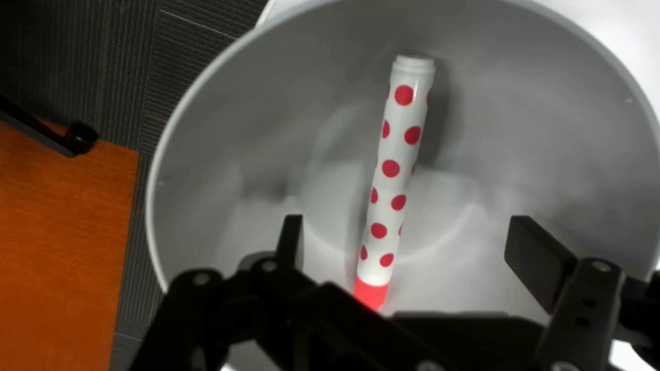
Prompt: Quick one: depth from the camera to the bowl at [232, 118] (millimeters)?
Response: Roughly 138mm.

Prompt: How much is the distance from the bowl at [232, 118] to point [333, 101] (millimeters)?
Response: The distance is about 46mm.

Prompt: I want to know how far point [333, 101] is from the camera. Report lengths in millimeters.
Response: Somewhere near 163mm.

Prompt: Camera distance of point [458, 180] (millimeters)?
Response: Maybe 180mm.

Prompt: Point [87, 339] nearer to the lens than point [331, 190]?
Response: no

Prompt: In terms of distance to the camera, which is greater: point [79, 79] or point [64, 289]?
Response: Point [64, 289] is further.

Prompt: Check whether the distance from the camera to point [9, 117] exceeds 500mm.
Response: yes

